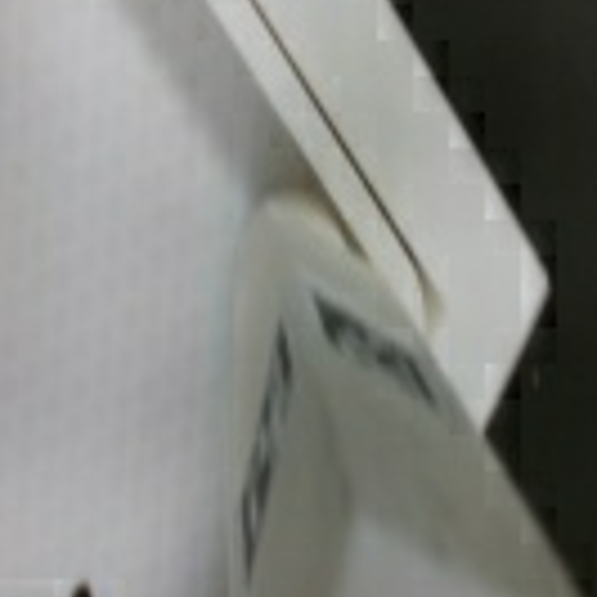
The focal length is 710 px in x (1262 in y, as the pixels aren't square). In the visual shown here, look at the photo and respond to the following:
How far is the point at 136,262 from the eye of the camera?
0.632 ft

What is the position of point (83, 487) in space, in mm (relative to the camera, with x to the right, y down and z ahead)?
(-58, 29, 199)

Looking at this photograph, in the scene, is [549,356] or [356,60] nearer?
[356,60]

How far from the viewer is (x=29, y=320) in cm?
19.2

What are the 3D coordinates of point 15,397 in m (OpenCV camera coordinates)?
(-0.074, 0.015, 0.194)

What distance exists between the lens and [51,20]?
0.183m

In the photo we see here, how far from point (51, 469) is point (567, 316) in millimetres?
151

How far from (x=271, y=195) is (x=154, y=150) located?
31 millimetres

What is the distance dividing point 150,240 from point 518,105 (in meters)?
0.106

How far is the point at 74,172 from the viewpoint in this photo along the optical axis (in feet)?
0.616

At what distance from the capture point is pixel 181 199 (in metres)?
0.192

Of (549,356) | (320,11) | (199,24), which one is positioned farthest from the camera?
(549,356)

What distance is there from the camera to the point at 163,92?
18.8cm

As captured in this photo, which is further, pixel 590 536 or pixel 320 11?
pixel 590 536

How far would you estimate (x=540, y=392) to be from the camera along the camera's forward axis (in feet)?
0.700

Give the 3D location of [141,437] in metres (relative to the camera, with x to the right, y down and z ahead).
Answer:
(-0.043, 0.021, 0.199)

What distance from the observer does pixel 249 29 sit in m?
0.164

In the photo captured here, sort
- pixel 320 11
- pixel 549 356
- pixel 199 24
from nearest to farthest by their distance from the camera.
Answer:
pixel 320 11 → pixel 199 24 → pixel 549 356

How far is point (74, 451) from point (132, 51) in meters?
0.063

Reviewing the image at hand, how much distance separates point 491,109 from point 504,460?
0.200 ft

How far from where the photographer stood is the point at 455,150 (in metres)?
0.174

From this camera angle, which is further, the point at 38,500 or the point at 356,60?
the point at 38,500

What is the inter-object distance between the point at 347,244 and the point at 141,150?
2.21 inches
